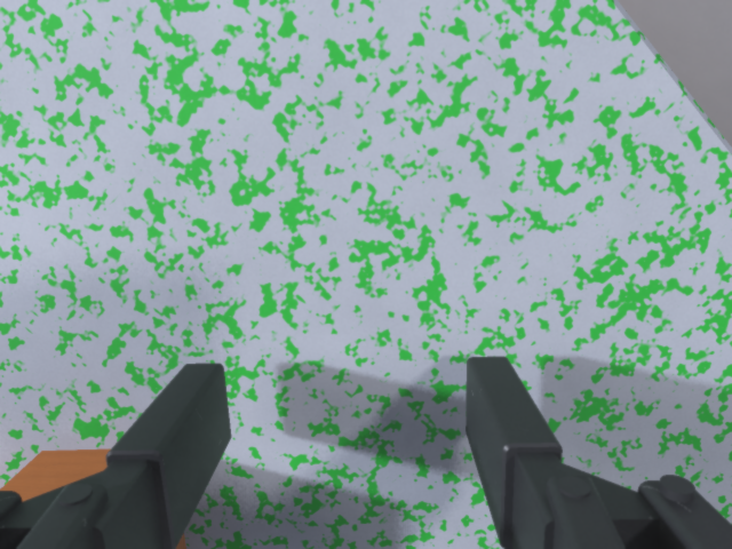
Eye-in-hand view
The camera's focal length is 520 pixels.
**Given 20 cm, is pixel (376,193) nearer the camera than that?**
Yes.

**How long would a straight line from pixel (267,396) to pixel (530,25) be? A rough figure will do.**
12 cm.

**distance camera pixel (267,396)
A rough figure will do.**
15 cm.

